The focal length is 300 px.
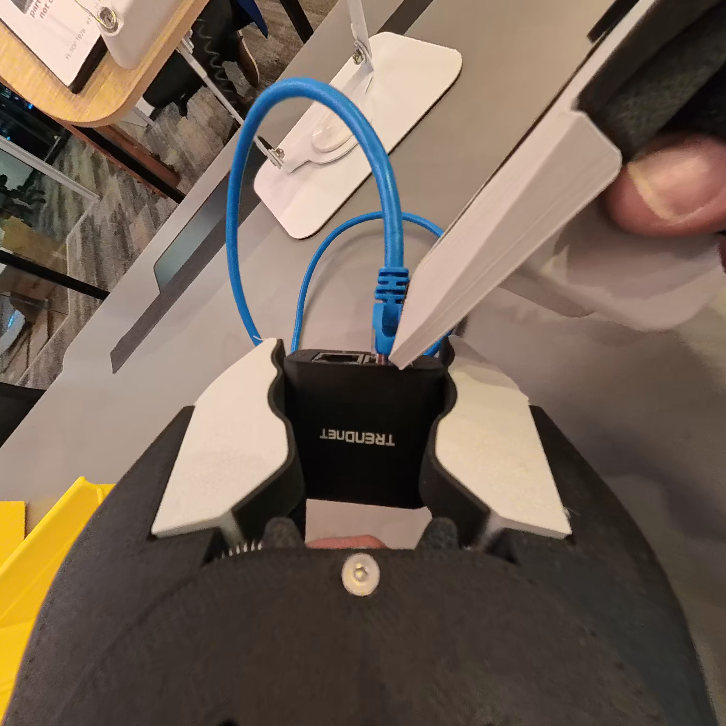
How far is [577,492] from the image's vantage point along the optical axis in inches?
2.57

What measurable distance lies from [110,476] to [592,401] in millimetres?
501

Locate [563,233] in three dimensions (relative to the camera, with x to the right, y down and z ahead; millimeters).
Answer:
(47, -30, 71)

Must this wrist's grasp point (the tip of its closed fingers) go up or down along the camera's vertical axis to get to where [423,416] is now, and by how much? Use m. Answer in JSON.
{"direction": "down", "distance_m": 0.027}

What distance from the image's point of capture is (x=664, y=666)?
4.3cm

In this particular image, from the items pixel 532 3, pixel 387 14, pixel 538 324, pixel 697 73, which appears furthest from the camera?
pixel 387 14

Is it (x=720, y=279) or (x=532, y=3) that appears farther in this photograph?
(x=532, y=3)

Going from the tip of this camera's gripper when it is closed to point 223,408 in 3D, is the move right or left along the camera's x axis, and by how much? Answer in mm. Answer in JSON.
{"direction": "left", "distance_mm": 40}

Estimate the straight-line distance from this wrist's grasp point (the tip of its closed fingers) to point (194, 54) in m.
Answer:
1.684

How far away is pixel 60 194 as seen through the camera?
12.984 ft

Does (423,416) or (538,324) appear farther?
(538,324)

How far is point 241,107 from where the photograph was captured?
155.8 centimetres

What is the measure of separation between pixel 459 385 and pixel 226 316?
1.055 ft

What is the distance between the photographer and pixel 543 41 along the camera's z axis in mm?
241

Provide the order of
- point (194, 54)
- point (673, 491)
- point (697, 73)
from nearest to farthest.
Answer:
point (697, 73) → point (673, 491) → point (194, 54)

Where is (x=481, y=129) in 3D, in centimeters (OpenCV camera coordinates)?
(9.7, -19.0, 24.8)

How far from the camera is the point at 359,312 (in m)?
0.258

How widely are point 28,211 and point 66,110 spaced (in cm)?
623.2

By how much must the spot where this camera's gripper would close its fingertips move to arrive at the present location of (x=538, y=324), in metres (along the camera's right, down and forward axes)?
(0.108, -0.013, 0.046)

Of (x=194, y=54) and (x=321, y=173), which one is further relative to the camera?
(x=194, y=54)

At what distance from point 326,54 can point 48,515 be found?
565 mm

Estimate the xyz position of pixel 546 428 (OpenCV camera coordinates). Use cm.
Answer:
(4.9, 1.7, 8.1)

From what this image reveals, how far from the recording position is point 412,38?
0.320 m

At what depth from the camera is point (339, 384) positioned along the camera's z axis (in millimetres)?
98

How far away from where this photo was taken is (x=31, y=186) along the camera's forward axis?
4.182 meters

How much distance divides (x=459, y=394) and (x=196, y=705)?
0.264ft

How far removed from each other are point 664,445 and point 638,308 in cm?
12.0
